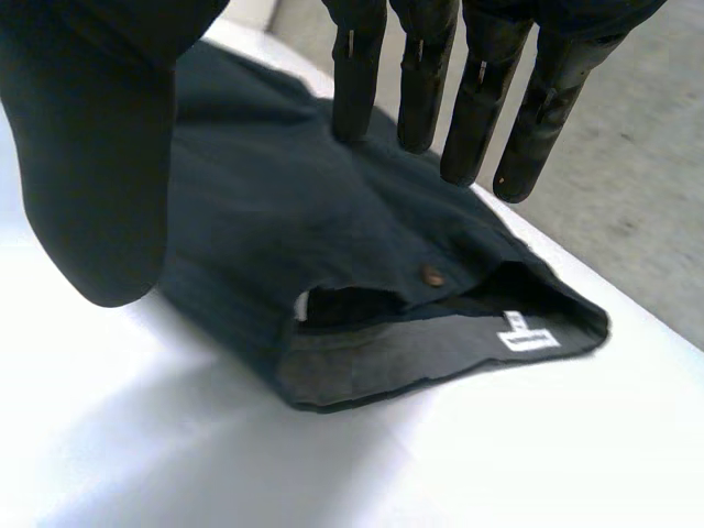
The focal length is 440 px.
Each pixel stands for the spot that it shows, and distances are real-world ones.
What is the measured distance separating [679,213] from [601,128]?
0.494 feet

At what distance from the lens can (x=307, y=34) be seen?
0.86 meters

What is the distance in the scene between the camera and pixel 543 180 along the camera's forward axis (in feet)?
2.11

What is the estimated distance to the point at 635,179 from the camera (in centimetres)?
57.8

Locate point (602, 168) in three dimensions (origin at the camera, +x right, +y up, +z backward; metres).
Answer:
(0.354, 0.128, -0.599)

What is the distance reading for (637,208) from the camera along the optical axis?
1.908 feet

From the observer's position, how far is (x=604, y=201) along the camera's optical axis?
1.979 feet

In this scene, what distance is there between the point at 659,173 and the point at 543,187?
0.467 feet

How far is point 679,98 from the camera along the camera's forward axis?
538 millimetres

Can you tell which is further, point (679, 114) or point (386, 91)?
point (386, 91)

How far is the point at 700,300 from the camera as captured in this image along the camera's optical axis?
1.825ft

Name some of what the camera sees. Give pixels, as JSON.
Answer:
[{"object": "white label", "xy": [528, 336]}, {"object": "shorts", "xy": [287, 220]}, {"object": "button", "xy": [437, 278]}]

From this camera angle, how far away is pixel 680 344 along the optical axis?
1.748 ft

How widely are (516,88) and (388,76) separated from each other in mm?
230

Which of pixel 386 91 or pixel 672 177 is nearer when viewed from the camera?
pixel 672 177

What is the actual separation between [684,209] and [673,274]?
8.6 centimetres

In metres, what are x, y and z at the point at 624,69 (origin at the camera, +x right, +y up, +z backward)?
(0.365, 0.252, -0.567)
